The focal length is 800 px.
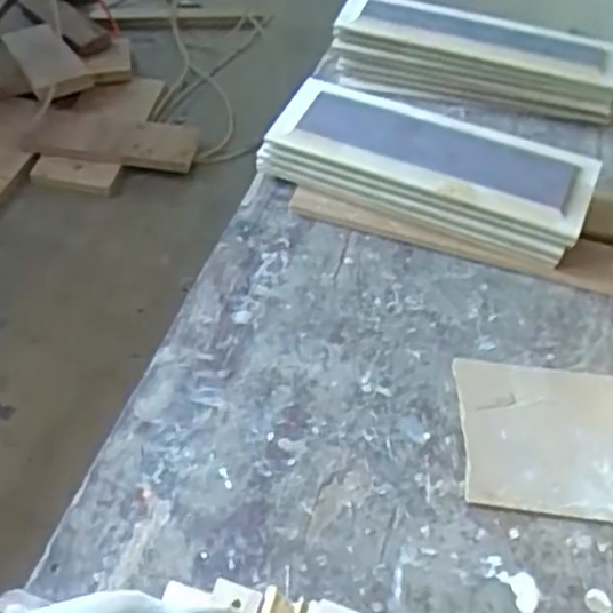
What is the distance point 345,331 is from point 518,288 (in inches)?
7.66

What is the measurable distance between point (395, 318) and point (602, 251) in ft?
0.764

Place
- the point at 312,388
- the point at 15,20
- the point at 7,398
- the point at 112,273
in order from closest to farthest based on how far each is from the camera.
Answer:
1. the point at 312,388
2. the point at 7,398
3. the point at 112,273
4. the point at 15,20

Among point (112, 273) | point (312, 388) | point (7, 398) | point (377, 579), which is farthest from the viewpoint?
point (112, 273)

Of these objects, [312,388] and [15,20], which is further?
[15,20]

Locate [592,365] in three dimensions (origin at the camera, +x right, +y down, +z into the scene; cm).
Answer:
(28.3, 5.8, 80.9)

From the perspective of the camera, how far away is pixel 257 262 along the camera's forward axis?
34.41 inches

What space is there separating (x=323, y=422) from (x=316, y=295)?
15.5 cm

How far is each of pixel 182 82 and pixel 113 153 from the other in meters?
0.316

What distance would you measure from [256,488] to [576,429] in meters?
0.301

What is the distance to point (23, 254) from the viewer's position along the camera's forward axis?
1.798m

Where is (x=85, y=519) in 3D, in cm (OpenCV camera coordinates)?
(-19.3, 18.5, 69.8)

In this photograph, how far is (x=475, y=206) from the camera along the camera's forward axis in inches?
34.10

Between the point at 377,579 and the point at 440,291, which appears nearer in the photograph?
the point at 377,579

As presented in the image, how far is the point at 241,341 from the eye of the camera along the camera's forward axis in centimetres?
81.9

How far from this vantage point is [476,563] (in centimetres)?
68.6

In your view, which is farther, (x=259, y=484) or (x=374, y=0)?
(x=374, y=0)

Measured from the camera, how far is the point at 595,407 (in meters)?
0.775

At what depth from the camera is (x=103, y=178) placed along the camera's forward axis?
6.369 feet

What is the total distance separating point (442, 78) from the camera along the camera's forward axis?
3.319 ft

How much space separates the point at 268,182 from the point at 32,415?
87.6 centimetres

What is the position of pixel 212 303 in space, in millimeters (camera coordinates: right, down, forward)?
(-99, -3, 839)

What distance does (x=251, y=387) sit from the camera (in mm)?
781
